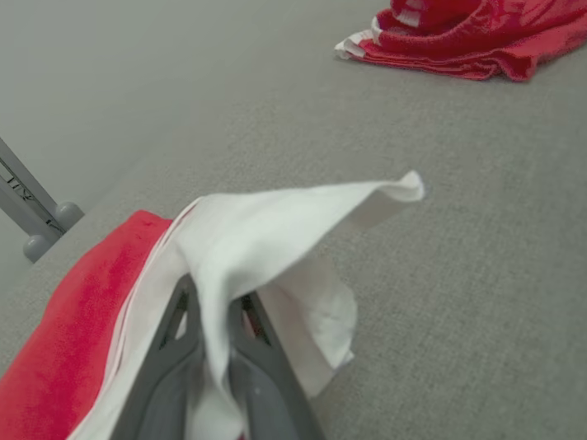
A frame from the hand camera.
From the lens, the spot at pixel (112, 133) is about 24.7 in away.
From the lens, the spot at pixel (504, 102) is about 11.4 in away.
From the lens, the spot at pixel (408, 290) is about 8.2 in away.
From the lens, the spot at pixel (205, 78) is about 29.8 in away.
From the lens, the spot at pixel (497, 126) is about 10.8 in away.
From the lens, the spot at pixel (233, 88) is about 16.6 in away.
The distance separating the spot at pixel (112, 133) and the spot at pixel (497, 126) is roughly 21.6 in.
Going straight from the spot at pixel (233, 88) to the spot at pixel (408, 290) covers 11.7 in.
